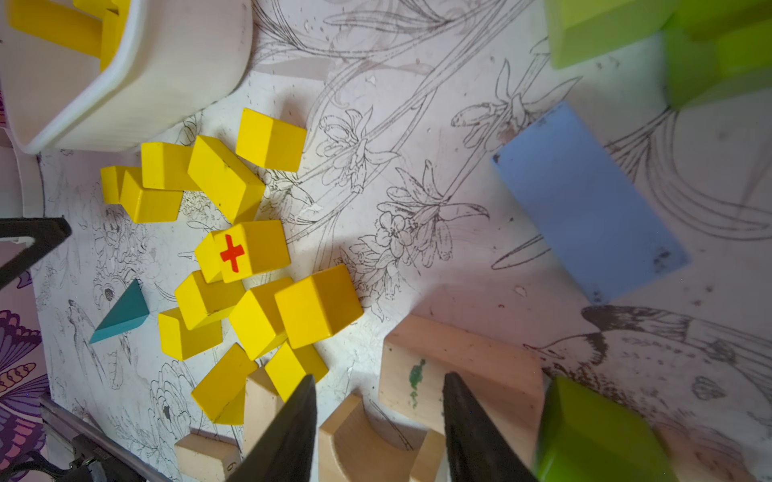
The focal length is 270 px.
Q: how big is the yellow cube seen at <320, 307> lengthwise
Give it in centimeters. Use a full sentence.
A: Physically, the yellow cube seen at <320, 307> is about 4cm in length.
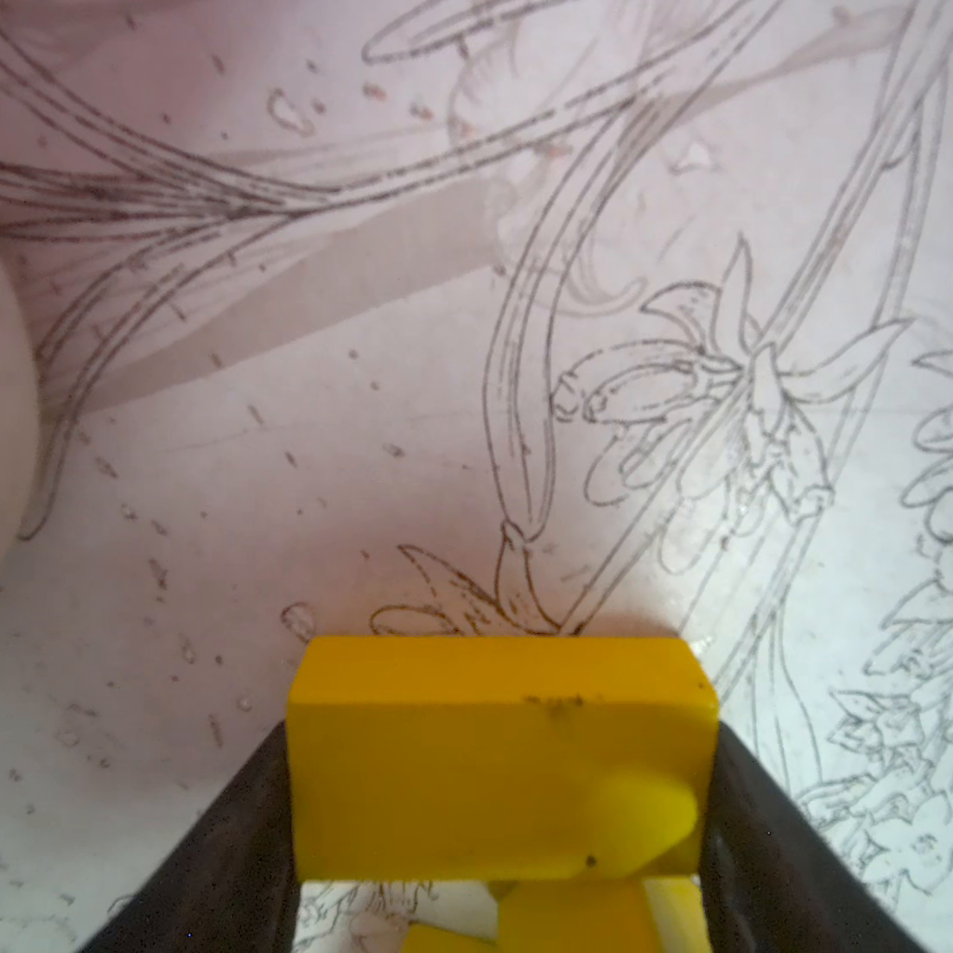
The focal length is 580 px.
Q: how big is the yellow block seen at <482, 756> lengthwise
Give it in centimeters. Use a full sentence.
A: Physically, the yellow block seen at <482, 756> is about 6cm in length.
